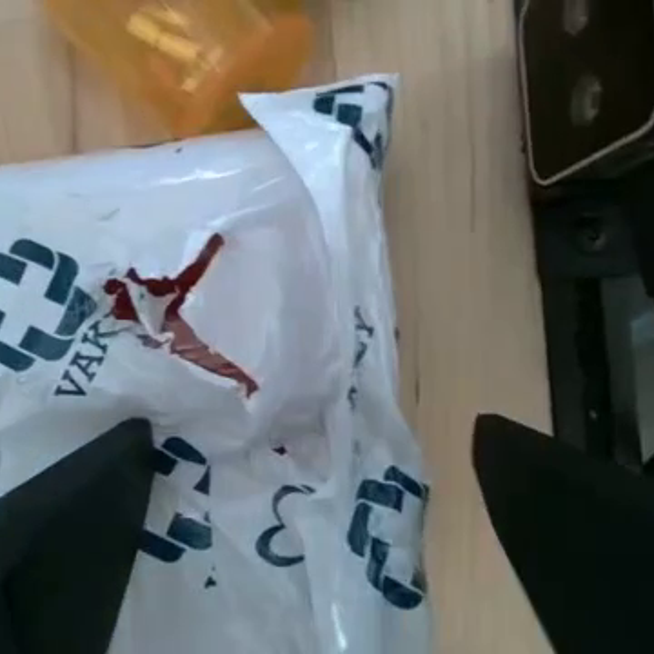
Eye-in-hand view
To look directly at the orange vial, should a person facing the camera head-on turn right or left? Right
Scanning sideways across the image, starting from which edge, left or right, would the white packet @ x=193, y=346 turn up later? Right
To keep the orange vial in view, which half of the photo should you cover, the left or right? Right
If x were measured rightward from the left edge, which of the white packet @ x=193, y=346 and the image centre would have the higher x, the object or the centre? The centre
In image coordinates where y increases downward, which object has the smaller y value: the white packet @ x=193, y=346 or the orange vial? The orange vial
